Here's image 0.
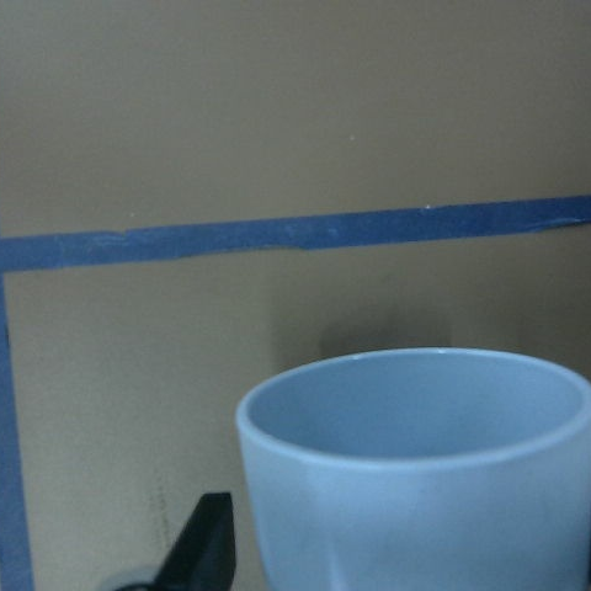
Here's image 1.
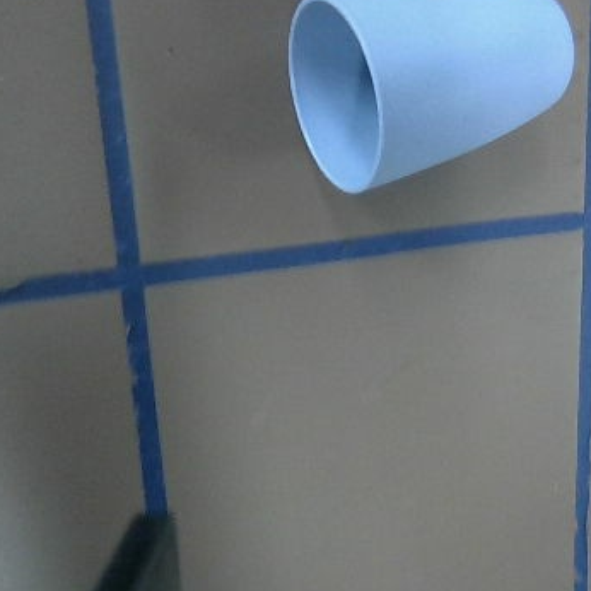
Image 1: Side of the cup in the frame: right.
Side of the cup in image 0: right.
